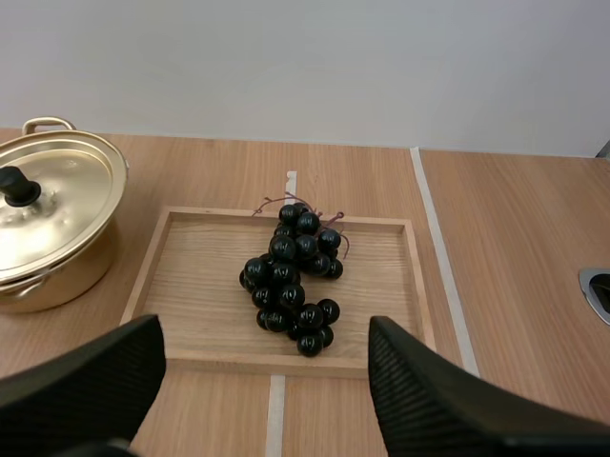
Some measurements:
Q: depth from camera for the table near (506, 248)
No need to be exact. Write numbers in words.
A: Forty centimetres
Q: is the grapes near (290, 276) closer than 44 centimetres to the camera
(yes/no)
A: Yes
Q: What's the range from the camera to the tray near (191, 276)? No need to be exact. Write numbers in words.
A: Thirty-five centimetres
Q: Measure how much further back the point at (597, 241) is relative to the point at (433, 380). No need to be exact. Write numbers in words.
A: Thirty-three centimetres
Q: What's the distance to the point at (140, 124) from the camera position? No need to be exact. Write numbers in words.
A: Forty-eight centimetres
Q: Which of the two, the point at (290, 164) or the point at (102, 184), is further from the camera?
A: The point at (290, 164)
